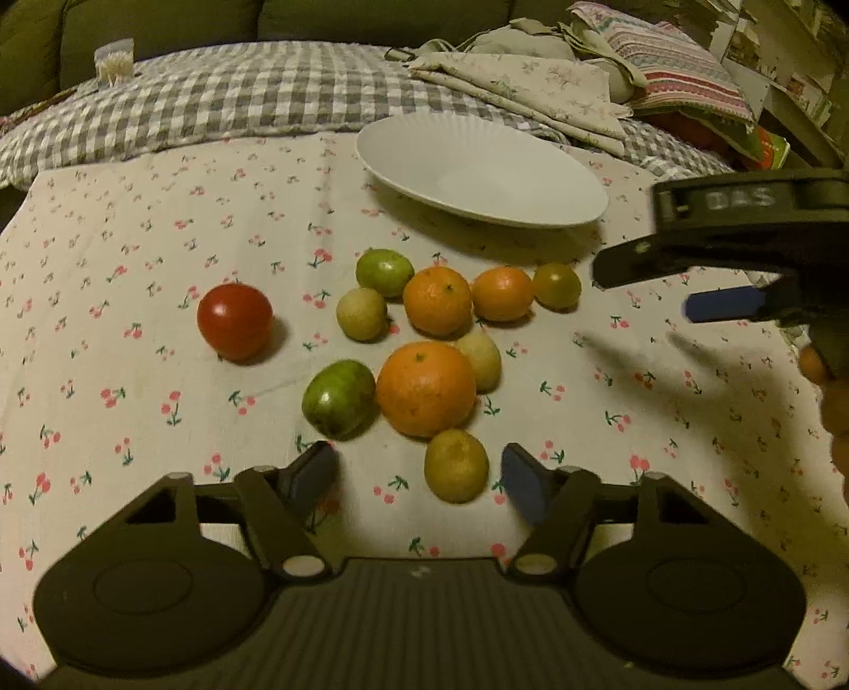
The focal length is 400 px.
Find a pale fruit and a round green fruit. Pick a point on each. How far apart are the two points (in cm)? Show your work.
Pale fruit: at (455, 458), depth ≈ 14.9 cm
Round green fruit: at (337, 403), depth ≈ 15.7 cm
Gap across the image ≈ 5.1 cm
Depth gap = 15.7 − 14.9 = 0.8 cm
Total distance = √(gap across the image² + depth gap²) = √(5.1² + 0.8²) = 5.2 cm
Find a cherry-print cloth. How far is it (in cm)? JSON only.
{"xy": [116, 394], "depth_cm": 16.2}
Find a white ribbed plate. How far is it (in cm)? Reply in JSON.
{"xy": [470, 166], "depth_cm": 34.5}
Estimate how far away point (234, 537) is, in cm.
12.9
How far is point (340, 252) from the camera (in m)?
0.251
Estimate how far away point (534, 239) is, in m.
0.292
